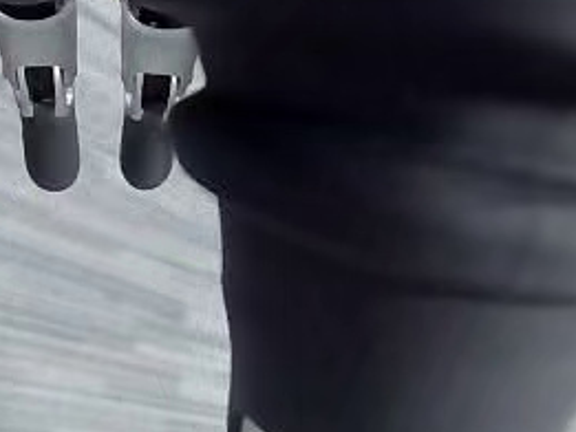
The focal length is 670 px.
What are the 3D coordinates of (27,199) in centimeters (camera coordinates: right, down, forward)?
(-29.6, -2.1, 72.4)

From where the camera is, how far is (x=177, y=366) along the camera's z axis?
2.897 ft

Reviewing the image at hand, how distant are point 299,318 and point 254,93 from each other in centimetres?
2.2

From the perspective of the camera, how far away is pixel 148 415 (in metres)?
0.83

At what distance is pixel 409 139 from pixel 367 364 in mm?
22

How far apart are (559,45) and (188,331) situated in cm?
88.5

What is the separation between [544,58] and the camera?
5.7 centimetres

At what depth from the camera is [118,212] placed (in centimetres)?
83.3

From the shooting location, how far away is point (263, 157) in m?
0.06

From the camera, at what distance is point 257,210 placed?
0.214 feet

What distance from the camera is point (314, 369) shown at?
67mm

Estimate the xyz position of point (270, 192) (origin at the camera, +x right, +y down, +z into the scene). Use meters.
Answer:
(-0.002, -0.002, 0.063)

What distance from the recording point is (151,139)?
16.2 centimetres

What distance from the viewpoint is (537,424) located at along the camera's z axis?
7.4 cm

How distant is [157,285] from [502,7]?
0.85m

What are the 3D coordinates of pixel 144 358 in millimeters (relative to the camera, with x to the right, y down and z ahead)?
(-186, 184, 835)
